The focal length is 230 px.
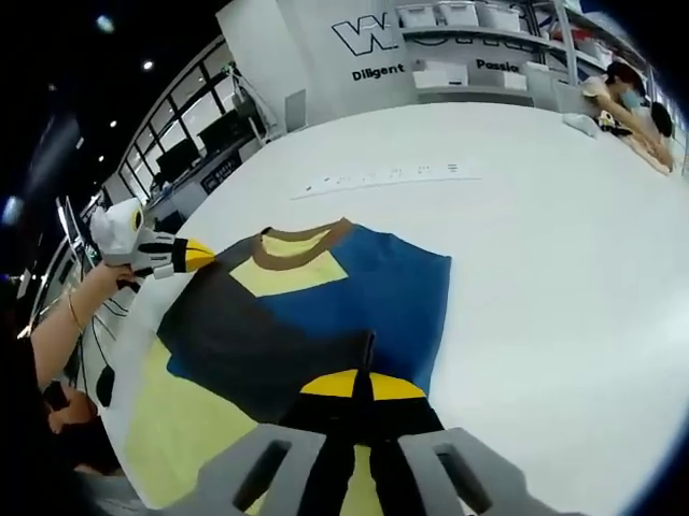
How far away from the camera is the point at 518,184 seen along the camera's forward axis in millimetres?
223

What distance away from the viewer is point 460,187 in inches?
9.63

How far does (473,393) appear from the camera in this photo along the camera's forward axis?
0.365 feet

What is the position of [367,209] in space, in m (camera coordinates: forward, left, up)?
(0.261, -0.016, 0.067)

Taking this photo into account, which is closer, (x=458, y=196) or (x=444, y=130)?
(x=458, y=196)

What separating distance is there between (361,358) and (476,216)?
17.9 centimetres

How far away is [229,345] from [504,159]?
42.6 centimetres

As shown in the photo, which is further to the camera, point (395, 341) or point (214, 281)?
point (214, 281)

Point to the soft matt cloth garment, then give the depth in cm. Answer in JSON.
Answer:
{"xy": [312, 312], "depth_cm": 17.7}

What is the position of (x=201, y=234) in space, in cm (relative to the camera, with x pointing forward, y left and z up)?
(37.1, 29.8, 6.1)

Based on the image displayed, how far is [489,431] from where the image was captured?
3.58 inches

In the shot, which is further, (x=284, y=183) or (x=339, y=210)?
(x=284, y=183)

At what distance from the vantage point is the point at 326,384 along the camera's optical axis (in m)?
0.092

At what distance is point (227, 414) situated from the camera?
136mm

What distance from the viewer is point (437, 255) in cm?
18.3

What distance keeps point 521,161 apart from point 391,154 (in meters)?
0.221

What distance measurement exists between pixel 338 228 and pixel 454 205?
0.427ft

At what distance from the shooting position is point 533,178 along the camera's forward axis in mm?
223
